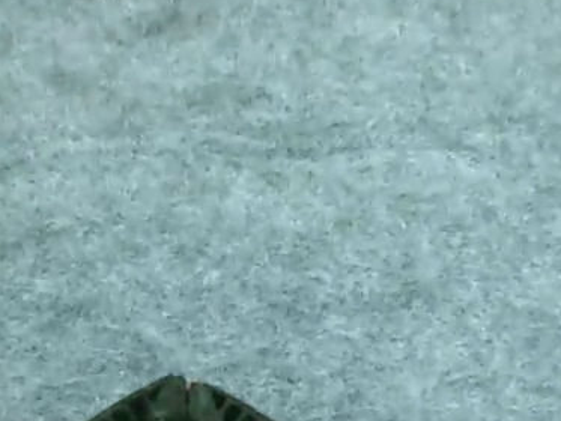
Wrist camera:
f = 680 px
Prompt: what is distance of the spot at <14, 223> to the camera
In mm, please.
Response: 174

Prompt: How far from the spot at <307, 289> is the spot at <18, 27> in mm?
Response: 105

Prompt: Report the depth value at the spot at <307, 289>. In mm, please.
Response: 178

Prompt: Straight-line distance, the spot at <348, 163> to the spot at <14, 223> in mm?
Response: 90

Prompt: Give the 3D distance separating the spot at <14, 265> and the spot at <20, 412>. In mm, please.
Response: 38

Prompt: From the camera's point of view, is the spot at <348, 163> more than 300 mm away? (yes/no)
Response: No

